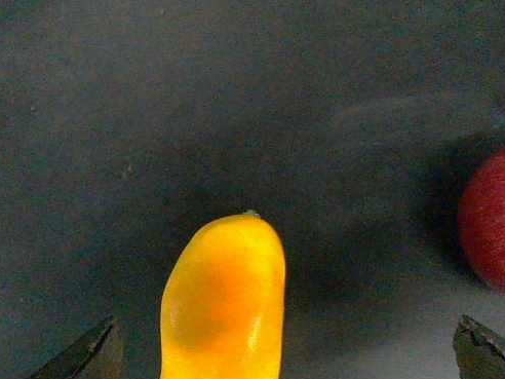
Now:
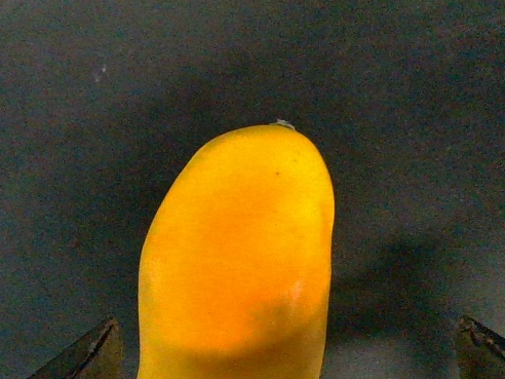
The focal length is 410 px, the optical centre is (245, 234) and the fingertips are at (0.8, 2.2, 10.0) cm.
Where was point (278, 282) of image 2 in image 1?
[247, 316]
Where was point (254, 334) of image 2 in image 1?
[234, 348]
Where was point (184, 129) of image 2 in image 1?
[185, 213]
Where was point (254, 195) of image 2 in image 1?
[230, 263]
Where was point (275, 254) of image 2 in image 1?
[245, 298]
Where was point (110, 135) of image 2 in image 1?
[134, 215]
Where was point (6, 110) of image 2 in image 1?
[58, 199]
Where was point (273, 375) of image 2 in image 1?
[246, 373]
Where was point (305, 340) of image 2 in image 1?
[265, 351]
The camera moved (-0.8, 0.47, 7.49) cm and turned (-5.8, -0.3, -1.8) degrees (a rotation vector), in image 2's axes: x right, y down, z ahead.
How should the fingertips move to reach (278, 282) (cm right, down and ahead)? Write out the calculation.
Match in image 1: (247, 316)
Lens distortion: small
Without the rotation = (247, 316) rotated by (5.8, 0.3, 1.8) degrees = (247, 274)
Shift in x = 247 - 278 = -31 px
Pixels from centre = 247 - 245 = 2 px
Depth = (focal length × move right - pixels from centre × move ahead) / shift = (410 × (-0.8) - 2 × 7.49) / (-31) = (-328 - 14.98) / (-31) = -342.98 / (-31) = 11.1 cm
Right of the camera = (x - centre x) × depth / focal length = (278 - 245) × 11.1 / 410 = 0.9 cm
Down from the camera = (y - centre y) × depth / focal length = (282 - 234) × 11.1 / 410 = 1.3 cm
From the fingertips = (right, down, depth) - fingertips = (0.9, 1.3, 11.1) - (0.8, 2.2, 10.0) = (0.1, -0.9, 1.1) cm
Would the fingertips close on that exact spot? maybe
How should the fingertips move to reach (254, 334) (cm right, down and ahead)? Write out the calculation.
Match in image 1: (234, 348)
Lens distortion: small
Without the rotation = (234, 348) rotated by (5.8, 0.3, 1.8) degrees = (234, 304)
Shift in y = 304 - 334 = -30 px
Pixels from centre = 304 - 234 = 70 px
Depth = (focal length × move down - pixels from centre × move ahead) / shift = (410 × 0.47 - 70 × 7.49) / (-30) = (192.7 - 524.3) / (-30) = -331.6 / (-30) = 11.1 cm
Right of the camera = (x - centre x) × depth / focal length = (254 - 245) × 11.1 / 410 = 0.2 cm
Down from the camera = (y - centre y) × depth / focal length = (334 - 234) × 11.1 / 410 = 2.7 cm
From the fingertips = (right, down, depth) - fingertips = (0.2, 2.7, 11.1) - (0.8, 2.2, 10.0) = (-0.6, 0.5, 1.1) cm
Would the fingertips close on that exact spot? maybe
